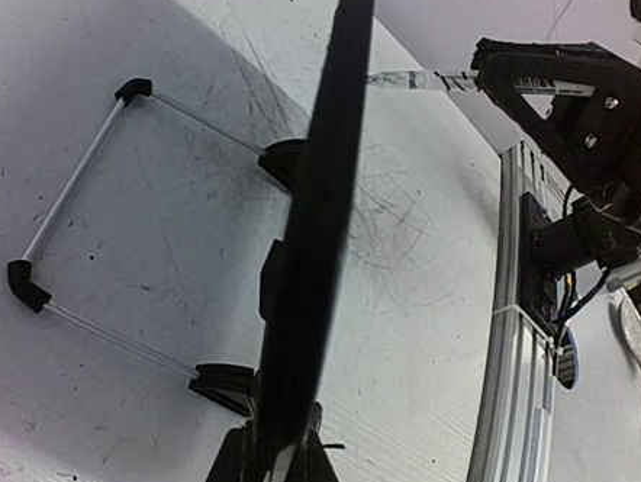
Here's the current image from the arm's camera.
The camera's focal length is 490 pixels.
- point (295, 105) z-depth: 386 mm.
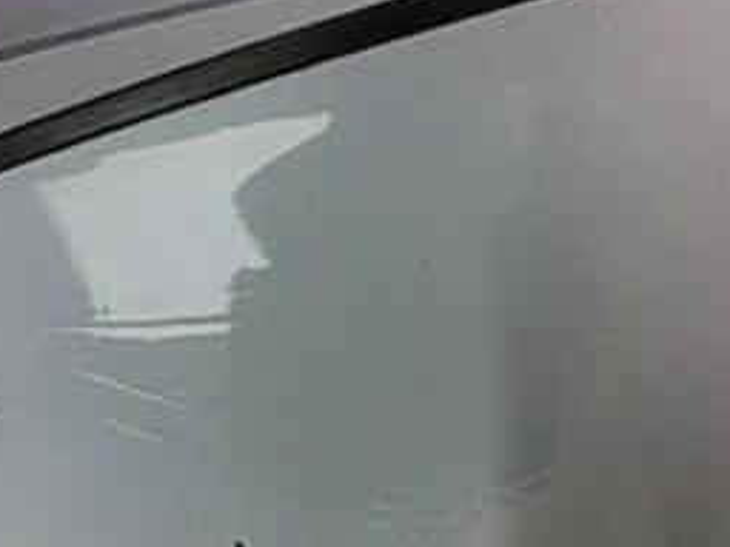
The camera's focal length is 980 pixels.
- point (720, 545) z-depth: 149 mm.
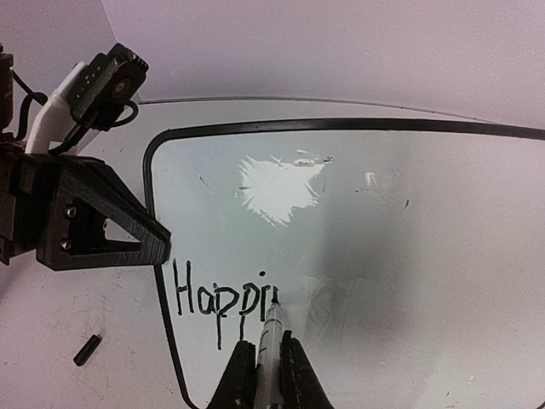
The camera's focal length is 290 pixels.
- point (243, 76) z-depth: 609 mm.
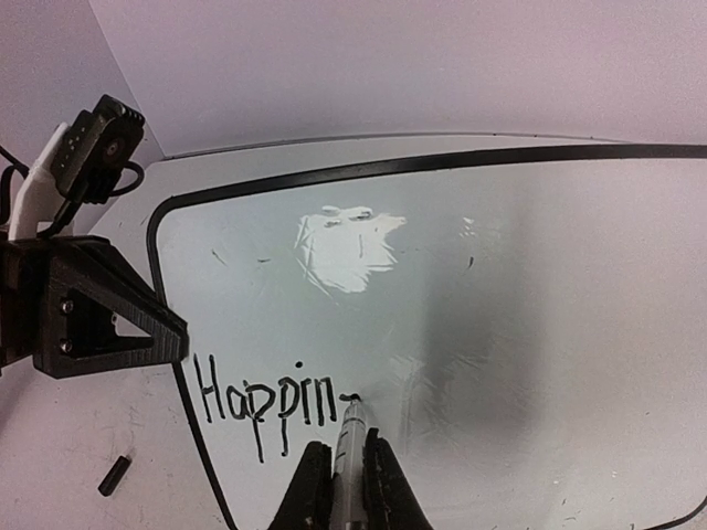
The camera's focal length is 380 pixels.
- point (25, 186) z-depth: 140 mm.
